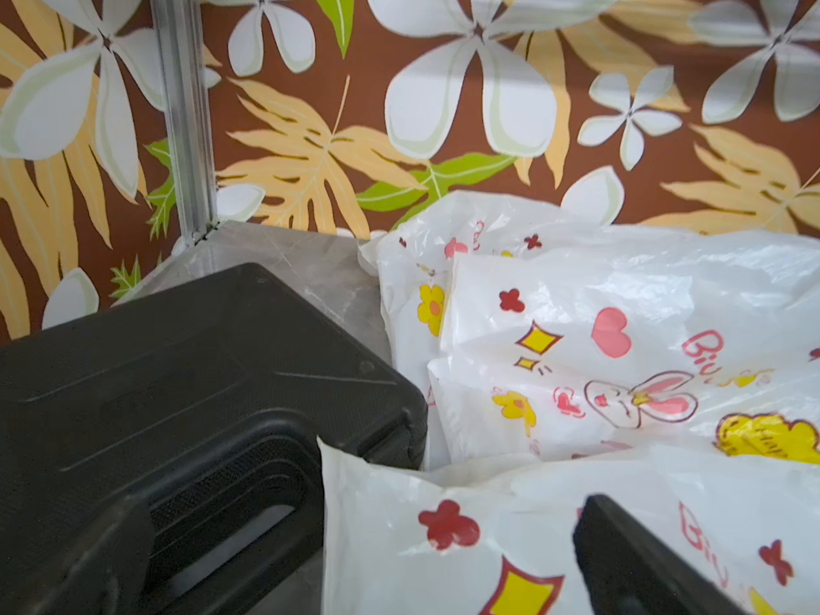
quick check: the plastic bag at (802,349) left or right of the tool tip right
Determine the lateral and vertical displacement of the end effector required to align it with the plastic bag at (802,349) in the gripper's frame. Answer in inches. right: 11.1, down: 3.0
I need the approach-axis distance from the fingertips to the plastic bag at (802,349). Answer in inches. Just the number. 6.6
